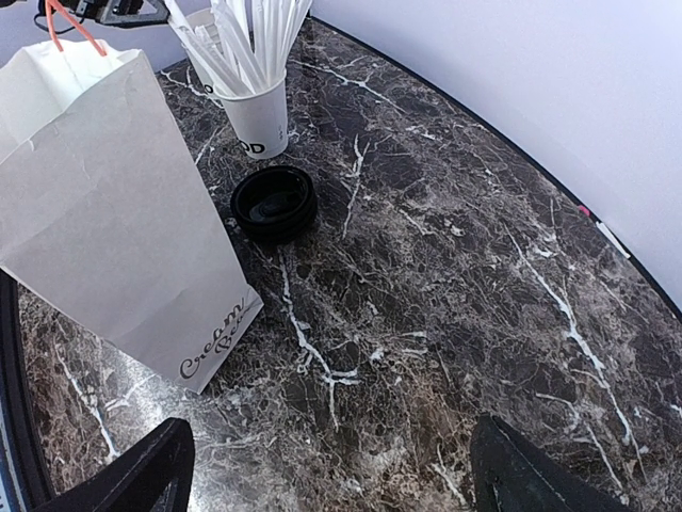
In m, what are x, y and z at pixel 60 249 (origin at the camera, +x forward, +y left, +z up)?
(0.139, 0.127, 0.004)

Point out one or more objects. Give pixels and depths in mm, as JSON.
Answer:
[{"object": "straw cup", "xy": [256, 118], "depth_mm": 398}]

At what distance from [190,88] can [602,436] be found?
0.786 m

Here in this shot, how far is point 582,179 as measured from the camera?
1.312 ft

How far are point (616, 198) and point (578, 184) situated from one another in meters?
0.061

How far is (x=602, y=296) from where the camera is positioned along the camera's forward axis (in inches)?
13.01

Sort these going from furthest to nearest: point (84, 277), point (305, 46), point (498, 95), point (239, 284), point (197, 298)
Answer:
point (305, 46) > point (498, 95) > point (239, 284) > point (197, 298) > point (84, 277)

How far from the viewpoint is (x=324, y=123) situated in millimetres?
495

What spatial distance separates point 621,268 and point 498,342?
0.672 ft

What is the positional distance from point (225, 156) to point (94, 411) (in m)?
0.361

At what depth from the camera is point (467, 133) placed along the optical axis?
0.469 metres

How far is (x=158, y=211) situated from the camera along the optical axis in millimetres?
184

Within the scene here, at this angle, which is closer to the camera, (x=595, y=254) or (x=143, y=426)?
(x=143, y=426)

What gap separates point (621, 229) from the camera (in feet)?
1.222

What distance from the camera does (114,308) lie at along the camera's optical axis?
0.184 metres

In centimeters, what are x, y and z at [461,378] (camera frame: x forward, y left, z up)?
(30.6, -11.9, -11.0)

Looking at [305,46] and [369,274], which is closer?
[369,274]

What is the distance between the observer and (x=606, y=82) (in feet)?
0.975
